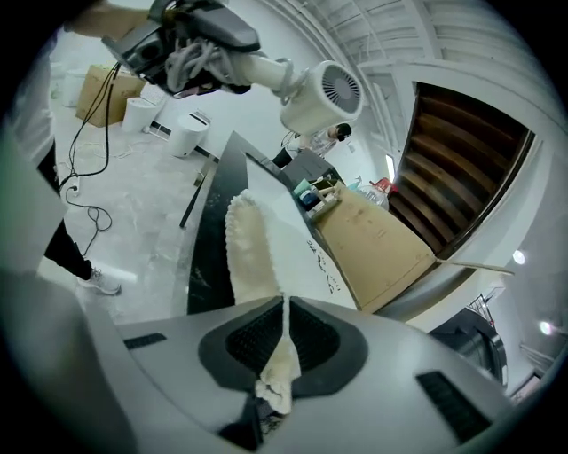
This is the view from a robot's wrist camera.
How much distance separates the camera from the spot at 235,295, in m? Approx. 0.127 m.
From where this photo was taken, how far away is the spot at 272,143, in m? Approx. 2.041 m.
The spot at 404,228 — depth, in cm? Approx. 34.4 cm.
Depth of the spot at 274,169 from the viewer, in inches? Approx. 29.9 in.
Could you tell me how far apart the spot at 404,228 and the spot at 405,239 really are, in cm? Approx. 3.8 cm.
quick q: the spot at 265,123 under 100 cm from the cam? Nope.
